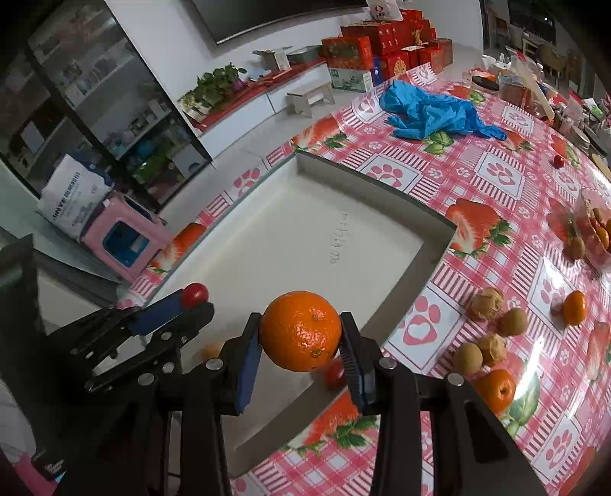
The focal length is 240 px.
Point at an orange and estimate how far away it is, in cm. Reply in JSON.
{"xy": [300, 331], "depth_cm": 9.5}
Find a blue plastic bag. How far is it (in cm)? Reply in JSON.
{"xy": [421, 112], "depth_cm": 27.3}
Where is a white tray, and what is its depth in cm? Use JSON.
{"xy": [319, 226], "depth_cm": 24.6}
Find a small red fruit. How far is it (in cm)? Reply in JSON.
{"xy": [196, 293], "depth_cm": 16.0}
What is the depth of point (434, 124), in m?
0.252
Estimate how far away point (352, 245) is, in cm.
22.4
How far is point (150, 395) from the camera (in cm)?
5.5
